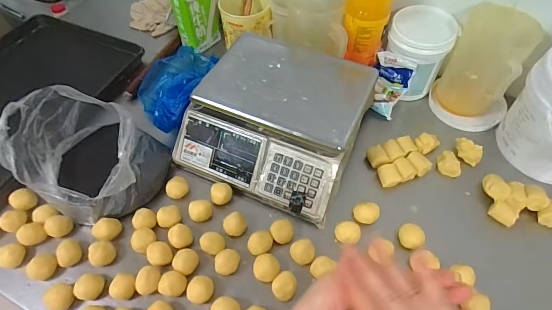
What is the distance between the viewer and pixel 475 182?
699 mm

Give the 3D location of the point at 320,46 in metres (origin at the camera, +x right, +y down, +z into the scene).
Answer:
(0.095, -0.232, 0.738)

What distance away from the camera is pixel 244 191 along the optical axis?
2.209 feet

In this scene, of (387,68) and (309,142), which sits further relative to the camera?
(387,68)

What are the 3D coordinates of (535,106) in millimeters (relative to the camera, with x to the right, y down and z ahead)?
(458, -86, 608)

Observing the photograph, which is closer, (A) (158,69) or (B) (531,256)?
(B) (531,256)

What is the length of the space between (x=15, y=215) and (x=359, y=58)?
763 mm

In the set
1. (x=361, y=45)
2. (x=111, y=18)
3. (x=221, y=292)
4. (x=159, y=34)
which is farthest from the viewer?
(x=111, y=18)

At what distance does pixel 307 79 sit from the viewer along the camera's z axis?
693 millimetres

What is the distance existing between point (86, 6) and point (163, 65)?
1.576ft

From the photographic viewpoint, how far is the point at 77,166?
2.264 ft

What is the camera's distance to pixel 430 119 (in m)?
0.81

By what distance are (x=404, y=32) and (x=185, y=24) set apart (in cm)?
51.6

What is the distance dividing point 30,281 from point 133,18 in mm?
765

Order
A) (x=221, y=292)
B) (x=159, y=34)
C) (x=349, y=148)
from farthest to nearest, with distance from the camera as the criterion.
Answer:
(x=159, y=34), (x=349, y=148), (x=221, y=292)

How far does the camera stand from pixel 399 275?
29.1cm

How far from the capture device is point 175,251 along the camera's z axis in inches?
24.08

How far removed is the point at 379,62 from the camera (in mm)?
769

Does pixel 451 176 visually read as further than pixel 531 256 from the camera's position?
Yes

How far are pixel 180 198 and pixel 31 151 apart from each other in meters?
0.29

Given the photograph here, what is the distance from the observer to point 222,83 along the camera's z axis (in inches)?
27.14

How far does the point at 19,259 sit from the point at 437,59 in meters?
0.89

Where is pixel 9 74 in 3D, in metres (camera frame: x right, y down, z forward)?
(-0.726, -0.219, 0.940)
